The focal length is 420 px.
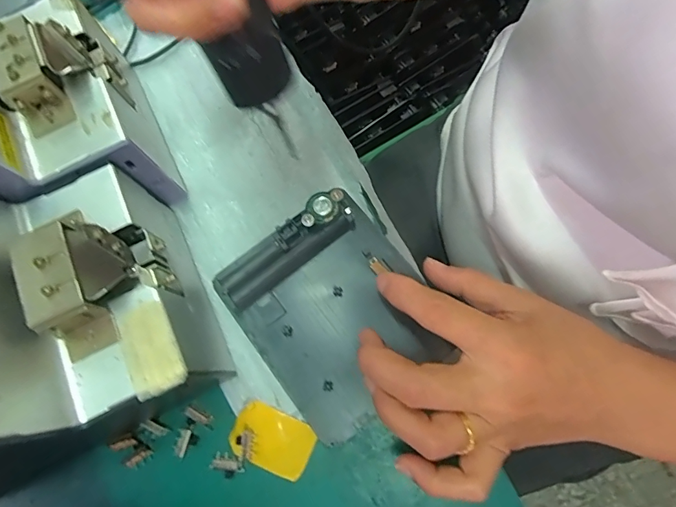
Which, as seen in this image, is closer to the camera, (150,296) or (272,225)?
(150,296)

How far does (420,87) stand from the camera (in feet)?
2.044

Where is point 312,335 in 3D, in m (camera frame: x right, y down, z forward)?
(-0.017, 0.053, 0.272)

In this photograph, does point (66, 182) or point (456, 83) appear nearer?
point (66, 182)

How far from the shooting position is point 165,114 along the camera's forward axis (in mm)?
324

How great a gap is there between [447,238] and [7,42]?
1.134 feet

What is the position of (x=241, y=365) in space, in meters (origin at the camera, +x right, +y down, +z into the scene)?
(-0.061, 0.071, 0.268)

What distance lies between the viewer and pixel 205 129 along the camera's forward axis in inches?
12.50

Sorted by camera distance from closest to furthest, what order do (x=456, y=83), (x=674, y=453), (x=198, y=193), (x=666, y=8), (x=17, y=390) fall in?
1. (x=666, y=8)
2. (x=17, y=390)
3. (x=674, y=453)
4. (x=198, y=193)
5. (x=456, y=83)

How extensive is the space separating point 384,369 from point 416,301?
39mm

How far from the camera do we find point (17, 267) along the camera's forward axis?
19.0cm

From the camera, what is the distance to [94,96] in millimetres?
241

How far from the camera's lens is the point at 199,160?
31.1cm

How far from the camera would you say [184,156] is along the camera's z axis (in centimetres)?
31.2

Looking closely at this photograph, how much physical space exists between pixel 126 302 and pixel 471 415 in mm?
178

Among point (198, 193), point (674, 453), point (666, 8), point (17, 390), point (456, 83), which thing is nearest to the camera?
point (666, 8)

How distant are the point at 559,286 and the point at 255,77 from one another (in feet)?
0.764

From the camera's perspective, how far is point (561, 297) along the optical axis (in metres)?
0.286

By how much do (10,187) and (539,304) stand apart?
28.8cm

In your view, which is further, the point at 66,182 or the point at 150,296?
the point at 66,182

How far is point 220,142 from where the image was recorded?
316 mm

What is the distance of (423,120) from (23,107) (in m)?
0.458

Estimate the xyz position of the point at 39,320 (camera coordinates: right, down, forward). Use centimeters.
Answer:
(-13.0, 2.9, 18.5)
